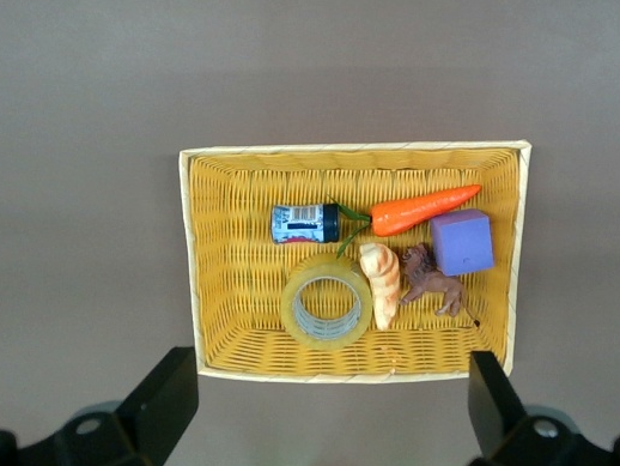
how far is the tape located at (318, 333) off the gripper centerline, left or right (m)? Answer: 0.046 m to the left
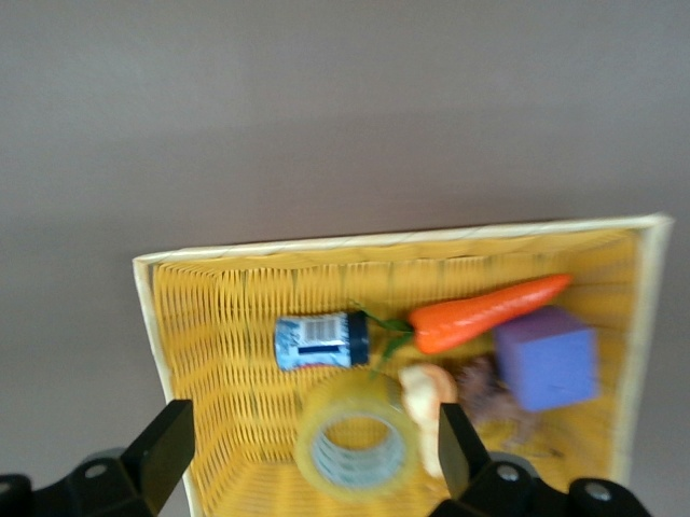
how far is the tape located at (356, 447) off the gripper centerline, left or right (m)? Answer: 0.022 m to the right
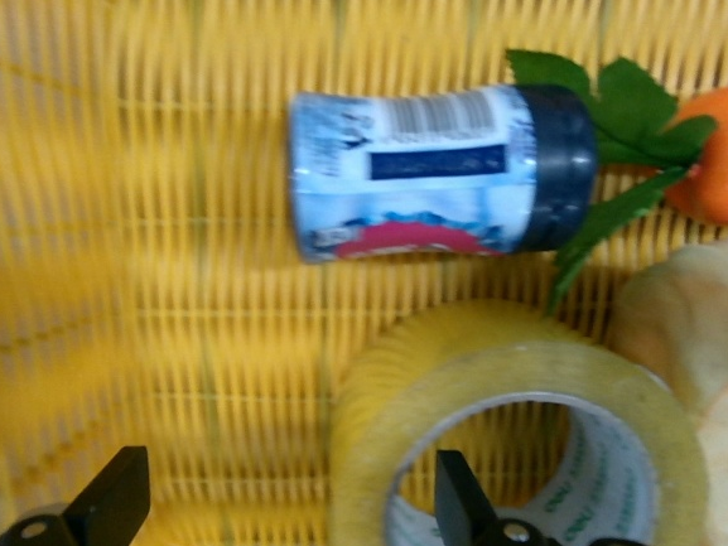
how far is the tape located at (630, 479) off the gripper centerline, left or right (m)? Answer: 0.105 m to the right
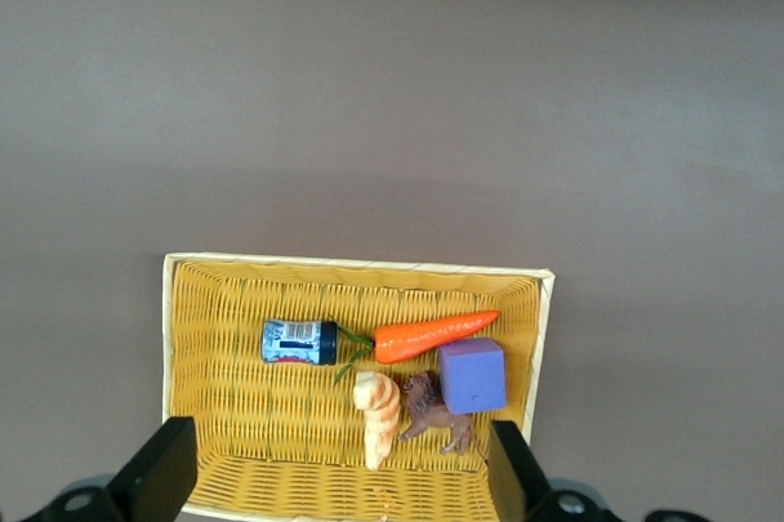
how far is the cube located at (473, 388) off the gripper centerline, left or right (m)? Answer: 0.110 m to the right
